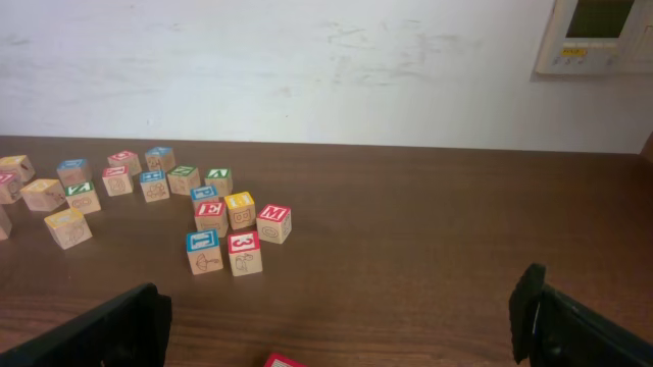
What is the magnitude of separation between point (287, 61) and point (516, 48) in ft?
1.236

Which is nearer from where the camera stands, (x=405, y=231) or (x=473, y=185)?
(x=405, y=231)

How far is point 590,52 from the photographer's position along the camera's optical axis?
52.7cm

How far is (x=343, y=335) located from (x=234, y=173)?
32.6 cm

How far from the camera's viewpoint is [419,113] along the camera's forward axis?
0.594 m

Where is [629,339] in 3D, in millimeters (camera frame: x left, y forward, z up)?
(-57, 61, -29)

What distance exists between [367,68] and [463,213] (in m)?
0.287

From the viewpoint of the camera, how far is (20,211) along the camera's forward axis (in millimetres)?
425

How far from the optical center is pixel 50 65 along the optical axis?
0.574m

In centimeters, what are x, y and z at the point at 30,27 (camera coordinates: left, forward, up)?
(48.6, 54.4, 25.7)

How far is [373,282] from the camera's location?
326 millimetres

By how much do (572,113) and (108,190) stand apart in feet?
2.499

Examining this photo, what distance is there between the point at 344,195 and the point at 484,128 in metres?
0.318

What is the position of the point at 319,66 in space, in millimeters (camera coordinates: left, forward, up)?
(6, 561, 196)

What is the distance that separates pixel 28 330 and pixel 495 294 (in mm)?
414

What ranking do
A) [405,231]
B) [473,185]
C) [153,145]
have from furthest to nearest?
[153,145]
[473,185]
[405,231]

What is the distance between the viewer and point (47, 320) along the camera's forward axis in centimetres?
28.3

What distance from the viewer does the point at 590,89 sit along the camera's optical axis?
560mm

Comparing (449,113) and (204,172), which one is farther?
(449,113)

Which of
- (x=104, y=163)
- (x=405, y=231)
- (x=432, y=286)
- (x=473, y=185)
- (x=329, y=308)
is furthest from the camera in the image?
(x=104, y=163)

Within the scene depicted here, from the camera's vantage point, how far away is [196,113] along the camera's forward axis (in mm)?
608

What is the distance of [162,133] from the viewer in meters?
0.630

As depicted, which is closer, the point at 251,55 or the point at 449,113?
the point at 251,55
